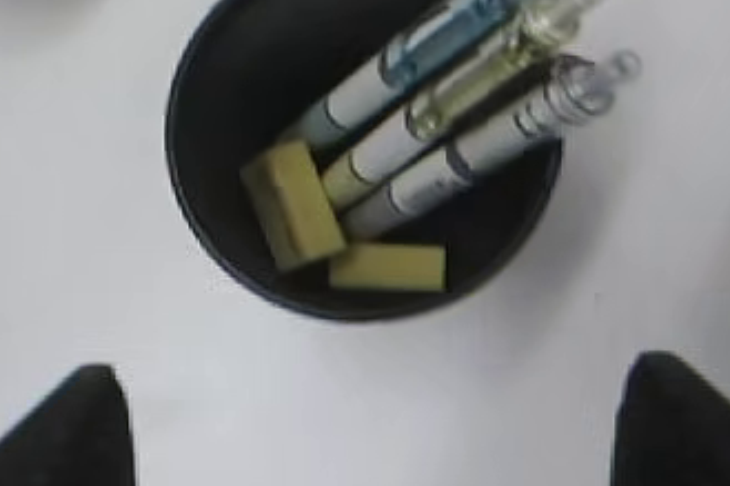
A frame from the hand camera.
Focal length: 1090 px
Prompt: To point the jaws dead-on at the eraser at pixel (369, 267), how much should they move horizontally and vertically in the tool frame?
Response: right by 0.1 cm, then down by 5.9 cm

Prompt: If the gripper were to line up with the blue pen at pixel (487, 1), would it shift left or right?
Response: right

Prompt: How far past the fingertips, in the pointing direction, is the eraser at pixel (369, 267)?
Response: 15.9 cm

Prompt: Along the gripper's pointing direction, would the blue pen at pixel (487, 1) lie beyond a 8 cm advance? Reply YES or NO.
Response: YES

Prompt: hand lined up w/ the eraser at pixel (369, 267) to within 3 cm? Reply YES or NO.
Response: NO

